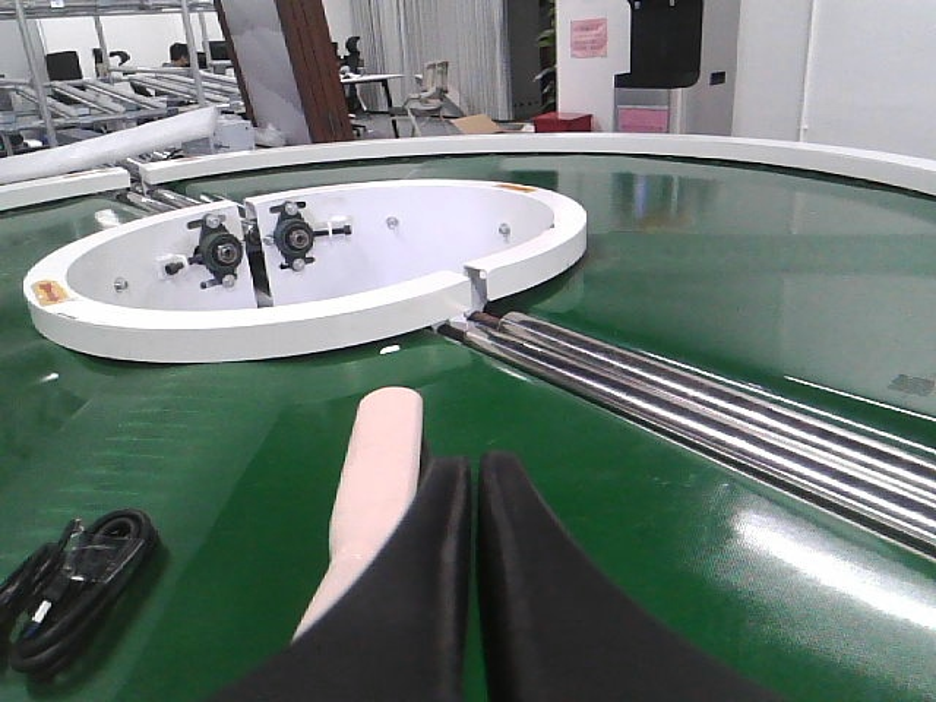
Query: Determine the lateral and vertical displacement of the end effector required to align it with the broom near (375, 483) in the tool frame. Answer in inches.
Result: Left 1.7 inches; down 4.7 inches.
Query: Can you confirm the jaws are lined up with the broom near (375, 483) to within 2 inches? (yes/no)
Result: No.
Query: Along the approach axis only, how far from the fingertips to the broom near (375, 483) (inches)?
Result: 7.4 inches.
